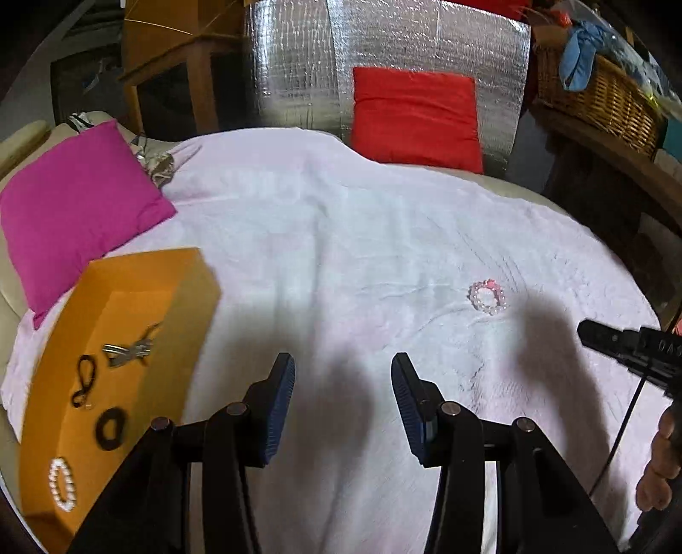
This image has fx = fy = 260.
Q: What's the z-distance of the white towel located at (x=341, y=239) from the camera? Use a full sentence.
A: The distance between the lens and the white towel located at (x=341, y=239) is 322 millimeters.
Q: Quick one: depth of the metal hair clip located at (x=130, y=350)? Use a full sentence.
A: The camera is separated from the metal hair clip located at (x=130, y=350) by 195 millimeters.
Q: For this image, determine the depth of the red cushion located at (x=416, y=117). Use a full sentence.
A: The red cushion located at (x=416, y=117) is at a depth of 615 millimeters.
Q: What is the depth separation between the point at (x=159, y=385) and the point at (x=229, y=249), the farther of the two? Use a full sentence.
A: The additional distance from the camera to the point at (x=229, y=249), beyond the point at (x=159, y=385), is 171 millimeters.
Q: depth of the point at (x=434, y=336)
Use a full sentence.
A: From the lens, the point at (x=434, y=336) is about 219 millimeters away.
